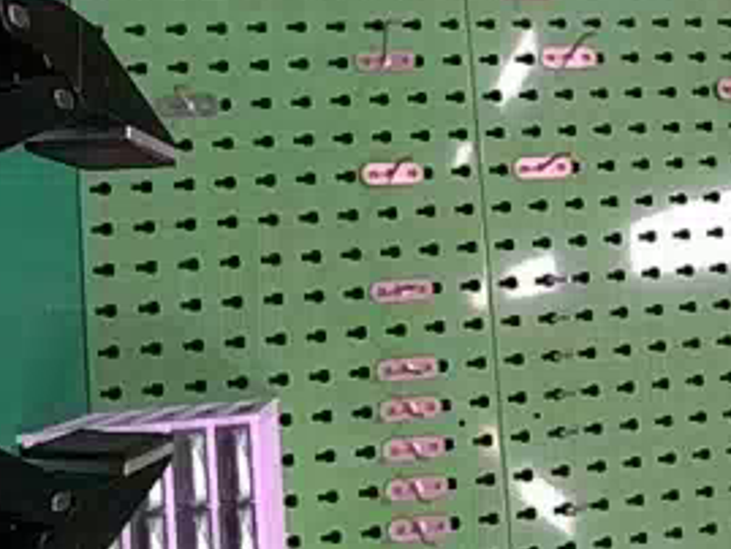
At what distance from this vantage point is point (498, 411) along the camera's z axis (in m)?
0.73

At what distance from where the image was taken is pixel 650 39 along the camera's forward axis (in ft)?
2.58

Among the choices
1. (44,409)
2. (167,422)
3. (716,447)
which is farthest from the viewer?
(716,447)

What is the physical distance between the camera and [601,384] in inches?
29.15

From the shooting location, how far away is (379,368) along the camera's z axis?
0.74 m

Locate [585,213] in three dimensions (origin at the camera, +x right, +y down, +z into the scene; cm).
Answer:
(29.4, -8.2, 76.0)

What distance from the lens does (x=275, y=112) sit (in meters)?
0.77

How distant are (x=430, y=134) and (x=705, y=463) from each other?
57.2 centimetres

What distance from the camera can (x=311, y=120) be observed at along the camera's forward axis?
764 millimetres

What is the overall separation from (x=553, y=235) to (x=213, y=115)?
46.0 cm

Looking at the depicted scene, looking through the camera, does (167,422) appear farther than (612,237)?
No

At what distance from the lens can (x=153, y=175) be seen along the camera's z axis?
753mm

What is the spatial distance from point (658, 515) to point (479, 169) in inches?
20.26

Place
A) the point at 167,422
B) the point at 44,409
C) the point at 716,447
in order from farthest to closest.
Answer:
the point at 716,447 → the point at 44,409 → the point at 167,422

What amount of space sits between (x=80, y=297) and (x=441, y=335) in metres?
0.44

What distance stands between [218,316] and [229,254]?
0.08 metres

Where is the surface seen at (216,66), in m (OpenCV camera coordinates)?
(-0.188, -0.266, 0.781)

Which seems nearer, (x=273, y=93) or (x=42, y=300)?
(x=42, y=300)

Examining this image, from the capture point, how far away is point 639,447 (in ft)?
2.41

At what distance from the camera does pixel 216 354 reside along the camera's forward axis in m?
0.73

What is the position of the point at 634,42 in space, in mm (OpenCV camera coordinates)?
(372, -321, 785)

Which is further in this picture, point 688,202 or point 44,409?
point 688,202

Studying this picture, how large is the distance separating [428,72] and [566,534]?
62.8 centimetres
